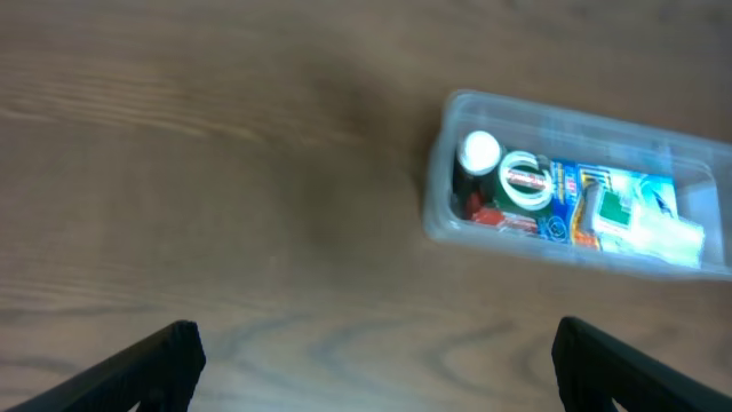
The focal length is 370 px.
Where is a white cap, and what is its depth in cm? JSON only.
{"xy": [478, 150], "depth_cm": 31.2}
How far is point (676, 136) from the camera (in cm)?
37.0
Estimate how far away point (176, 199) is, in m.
0.38
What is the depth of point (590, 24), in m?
0.52
